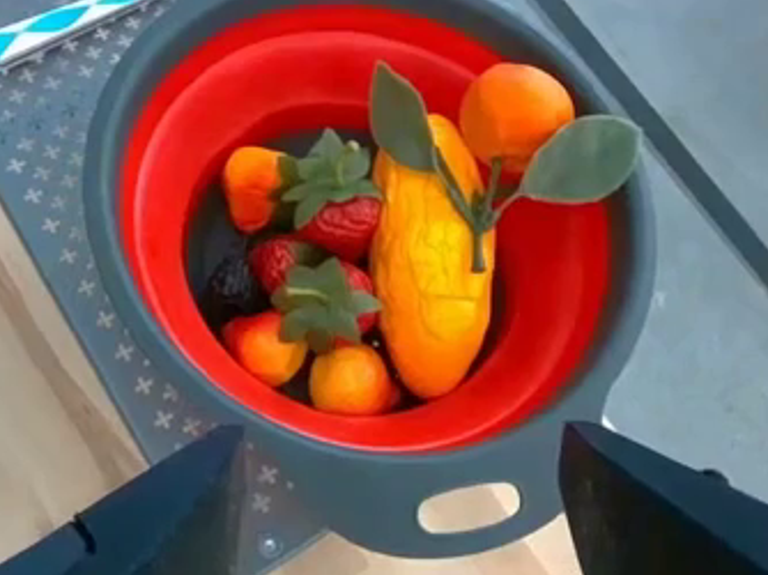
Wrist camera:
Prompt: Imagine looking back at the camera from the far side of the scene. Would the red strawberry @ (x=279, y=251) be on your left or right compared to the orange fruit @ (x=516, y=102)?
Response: right

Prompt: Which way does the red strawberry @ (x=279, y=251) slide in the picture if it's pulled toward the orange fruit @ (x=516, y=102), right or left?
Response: right

